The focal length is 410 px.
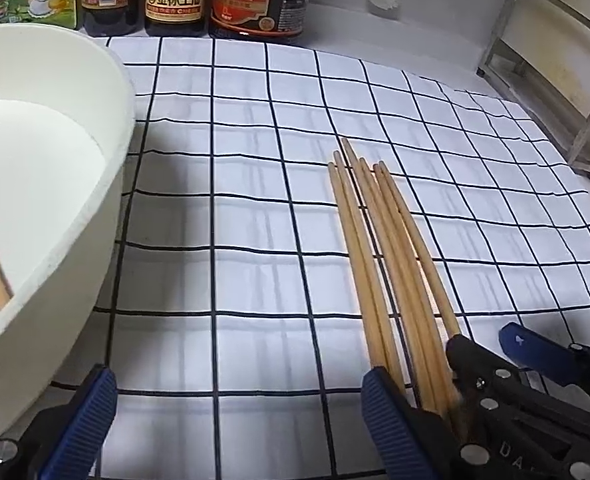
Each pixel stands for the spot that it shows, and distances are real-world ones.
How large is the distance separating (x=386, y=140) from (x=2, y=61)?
0.29m

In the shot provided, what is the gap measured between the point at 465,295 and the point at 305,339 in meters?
0.11

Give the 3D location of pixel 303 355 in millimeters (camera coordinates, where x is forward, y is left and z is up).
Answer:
(179, -5, -52)

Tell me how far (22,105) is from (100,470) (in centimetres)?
23.0

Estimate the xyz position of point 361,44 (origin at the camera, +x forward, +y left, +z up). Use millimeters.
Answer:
(469, -90, 246)

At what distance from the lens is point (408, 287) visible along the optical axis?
0.22 m

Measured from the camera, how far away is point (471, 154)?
1.103 feet

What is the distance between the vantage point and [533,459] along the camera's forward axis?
96 millimetres

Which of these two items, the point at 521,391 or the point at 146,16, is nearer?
the point at 521,391

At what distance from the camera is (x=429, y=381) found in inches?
7.14

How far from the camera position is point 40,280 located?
0.09 m

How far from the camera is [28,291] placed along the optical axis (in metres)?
0.08

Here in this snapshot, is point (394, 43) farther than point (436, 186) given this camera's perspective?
Yes

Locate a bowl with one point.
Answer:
(82, 298)

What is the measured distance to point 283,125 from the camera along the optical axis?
29.6 centimetres

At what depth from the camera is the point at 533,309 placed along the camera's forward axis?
235mm

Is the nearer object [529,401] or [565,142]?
[529,401]

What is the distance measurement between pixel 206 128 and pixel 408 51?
13.80 inches
